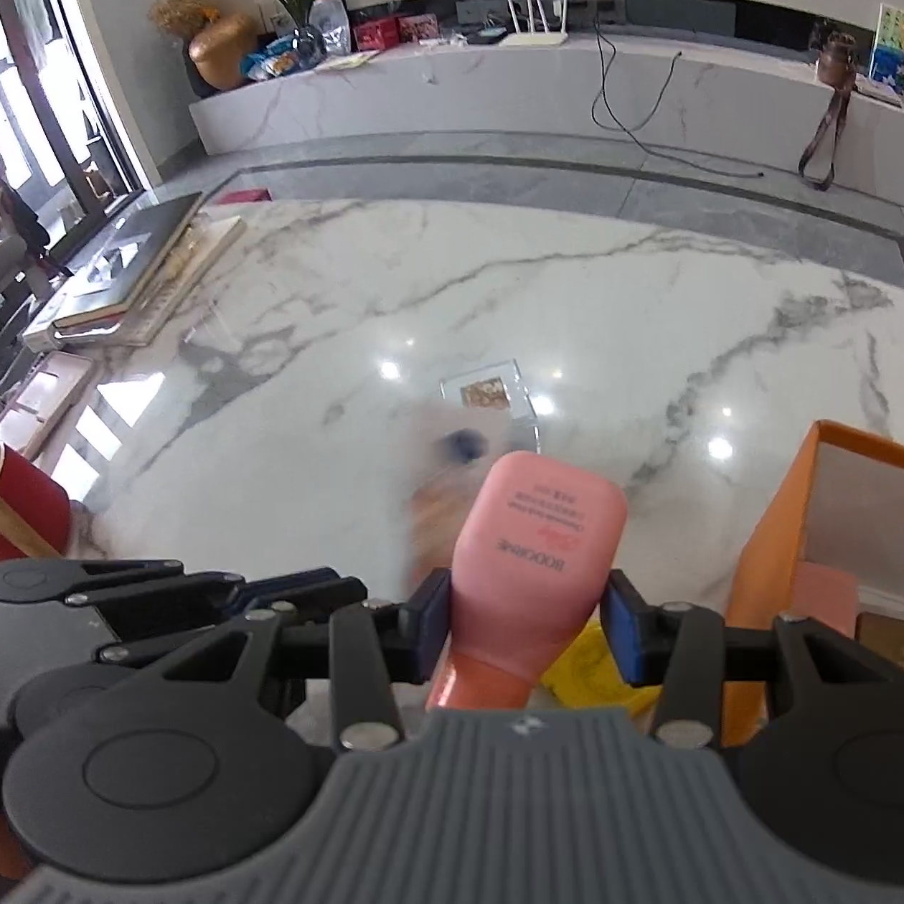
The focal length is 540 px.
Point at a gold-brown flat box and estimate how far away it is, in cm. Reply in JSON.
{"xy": [902, 648], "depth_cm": 19.3}
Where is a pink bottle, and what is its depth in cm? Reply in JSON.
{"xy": [539, 545], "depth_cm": 13.2}
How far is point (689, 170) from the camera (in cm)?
133.1
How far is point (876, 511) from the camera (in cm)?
20.3
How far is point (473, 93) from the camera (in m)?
1.462
